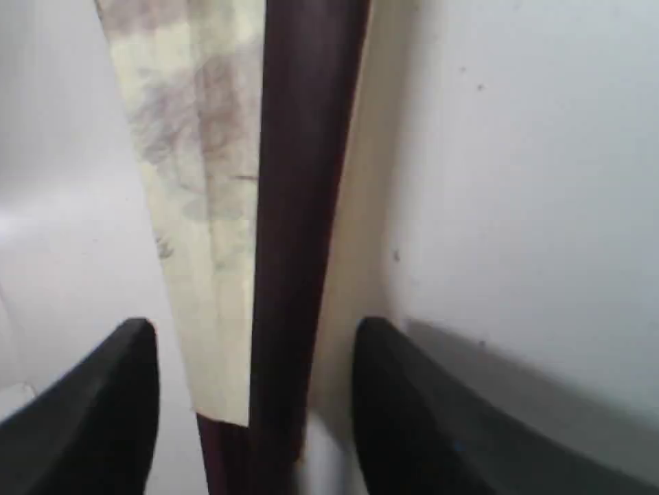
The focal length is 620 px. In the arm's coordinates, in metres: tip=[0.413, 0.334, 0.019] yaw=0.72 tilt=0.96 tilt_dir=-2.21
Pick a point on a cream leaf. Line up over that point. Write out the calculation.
Cream leaf: at (198, 172)
Going straight down, the gripper lands at: (308, 339)
Gap right in the image ≈ -0.033 m
Gap up in the image ≈ 0.026 m
Image right, in the arm's axes = (cos(yaw), sin(yaw)) = (cos(0.72), sin(0.72)) = (0.752, 0.659)
Image up, in the arm's axes = (-sin(yaw), cos(yaw)) = (-0.659, 0.752)
Move = gap right * image right + gap up * image up = -0.033 * (0.752, 0.659) + 0.026 * (-0.659, 0.752) = (-0.042, -0.002) m
New position = tip + move = (0.413, 0.334) + (-0.042, -0.002) = (0.371, 0.332) m
Length of the move = sqrt((-0.042)^2 + (-0.002)^2) = 0.042 m
Already lined up (within 0.02 m)? 0.042 >= 0.02, so no
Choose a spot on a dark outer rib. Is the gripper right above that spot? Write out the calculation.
Dark outer rib: at (301, 172)
Going straight down, the gripper lands at: (308, 339)
Gap right in the image ≈ -0.004 m
Gap up in the image ≈ 0.036 m
Image right, in the arm's axes = (cos(yaw), sin(yaw)) = (cos(0.72), sin(0.72)) = (0.752, 0.659)
Image up, in the arm's axes = (-sin(yaw), cos(yaw)) = (-0.659, 0.752)
Move = gap right * image right + gap up * image up = -0.004 * (0.752, 0.659) + 0.036 * (-0.659, 0.752) = (-0.027, 0.024) m
New position = tip + move = (0.413, 0.334) + (-0.027, 0.024) = (0.386, 0.358) m
Length of the move = sqrt((-0.027)^2 + 0.024^2) = 0.036 m
Lined up (within 0.02 m)? 0.036 >= 0.02, so no
